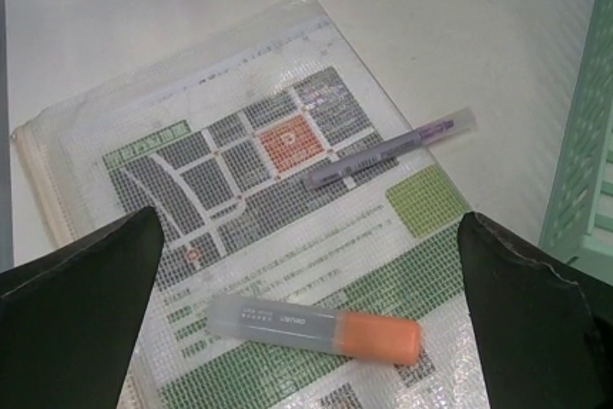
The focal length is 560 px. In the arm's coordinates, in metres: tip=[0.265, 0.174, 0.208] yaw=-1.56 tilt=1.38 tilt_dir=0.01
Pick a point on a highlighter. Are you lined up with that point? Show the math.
Highlighter: at (310, 327)
Spot straight below the gripper: (325, 346)
Gap right in the image ~ -0.009 m
Gap up in the image ~ 0.010 m
Image right, in the arm's axes = (cos(yaw), sin(yaw)) = (cos(-1.56), sin(-1.56)) = (0.011, -1.000)
Image up, in the arm's axes = (-sin(yaw), cos(yaw)) = (1.000, 0.011)
Move = gap right * image right + gap up * image up = -0.009 * (0.011, -1.000) + 0.010 * (1.000, 0.011) = (0.010, 0.009) m
New position = tip + move = (0.265, 0.174) + (0.010, 0.009) = (0.275, 0.183) m
Distance to move = sqrt(0.010**2 + 0.009**2) = 0.013 m
Lined up (within 0.02 m)? 0.013 < 0.02, so yes
